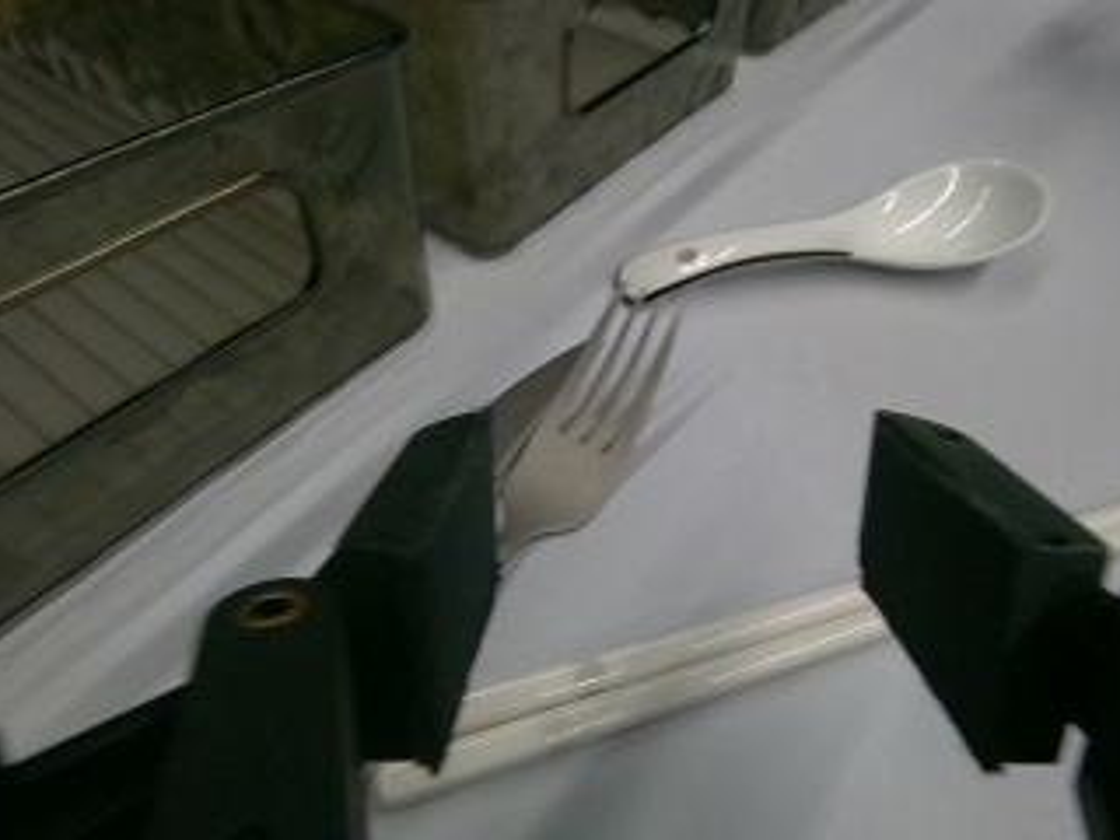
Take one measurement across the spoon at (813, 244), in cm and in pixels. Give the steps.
True size ≈ 13.6 cm
Endpoints: (616, 284), (1048, 197)
Size in pixels = √((1048 − 616)² + (284 − 197)²) = 441 px
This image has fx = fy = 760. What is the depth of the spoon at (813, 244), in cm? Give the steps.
Distance from the camera = focal length × true size / size in pixels = 760 × 13.6 / 441 = 23.4 cm
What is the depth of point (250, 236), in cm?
22.2
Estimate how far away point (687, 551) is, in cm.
17.2
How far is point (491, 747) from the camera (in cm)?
14.2
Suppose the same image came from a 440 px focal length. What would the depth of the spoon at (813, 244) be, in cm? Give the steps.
Distance from the camera = focal length × true size / size in pixels = 440 × 13.6 / 441 = 13.6 cm
